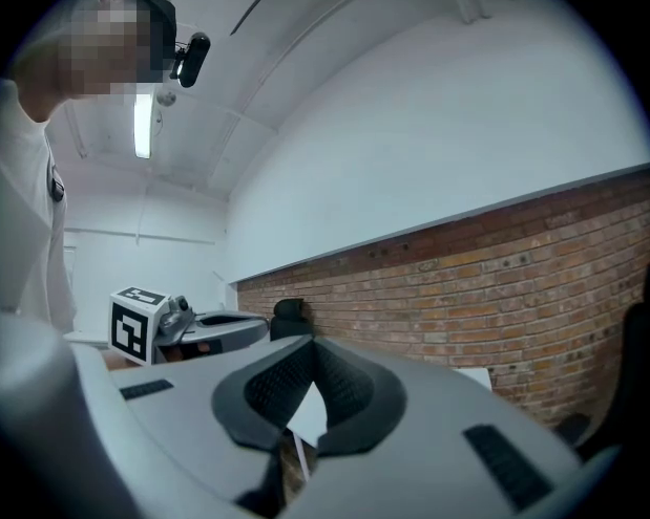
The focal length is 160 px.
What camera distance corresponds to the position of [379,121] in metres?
0.71

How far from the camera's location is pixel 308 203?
1051mm

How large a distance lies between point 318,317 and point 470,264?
0.96 meters

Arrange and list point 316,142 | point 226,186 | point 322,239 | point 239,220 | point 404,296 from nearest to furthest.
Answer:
1. point 404,296
2. point 322,239
3. point 316,142
4. point 239,220
5. point 226,186

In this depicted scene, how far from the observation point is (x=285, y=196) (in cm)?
124.7

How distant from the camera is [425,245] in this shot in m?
0.69

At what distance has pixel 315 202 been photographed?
3.284 ft

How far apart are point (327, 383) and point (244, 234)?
78.88 inches

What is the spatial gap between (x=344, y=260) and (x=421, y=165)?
66.6cm

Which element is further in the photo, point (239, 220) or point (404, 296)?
point (239, 220)

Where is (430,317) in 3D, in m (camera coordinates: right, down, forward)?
(0.494, 0.271, 0.644)

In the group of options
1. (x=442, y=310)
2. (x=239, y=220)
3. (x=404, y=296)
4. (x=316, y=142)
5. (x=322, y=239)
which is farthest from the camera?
(x=239, y=220)

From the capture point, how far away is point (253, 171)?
1.81 m

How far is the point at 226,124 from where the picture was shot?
132.2 centimetres

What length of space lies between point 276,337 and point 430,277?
1.14 metres

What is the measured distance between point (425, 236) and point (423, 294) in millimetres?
277

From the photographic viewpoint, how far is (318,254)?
0.96m

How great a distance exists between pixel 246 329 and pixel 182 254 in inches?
100.47

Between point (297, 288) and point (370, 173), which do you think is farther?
point (297, 288)

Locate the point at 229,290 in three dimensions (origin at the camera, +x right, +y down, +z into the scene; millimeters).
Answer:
(-1453, 480, 2174)

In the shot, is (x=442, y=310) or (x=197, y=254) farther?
(x=197, y=254)

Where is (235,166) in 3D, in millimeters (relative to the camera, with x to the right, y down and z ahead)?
(-1273, -1344, 1903)

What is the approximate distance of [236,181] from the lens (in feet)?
7.31
